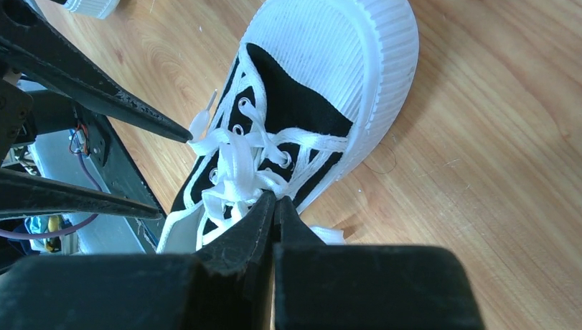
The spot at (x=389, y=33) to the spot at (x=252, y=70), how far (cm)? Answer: 7.1
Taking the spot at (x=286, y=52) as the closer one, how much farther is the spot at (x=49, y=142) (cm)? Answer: 55.1
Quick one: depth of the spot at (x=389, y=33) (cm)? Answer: 11.8
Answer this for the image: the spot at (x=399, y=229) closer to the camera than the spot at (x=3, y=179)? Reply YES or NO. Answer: NO
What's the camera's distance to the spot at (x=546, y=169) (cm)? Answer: 12.6
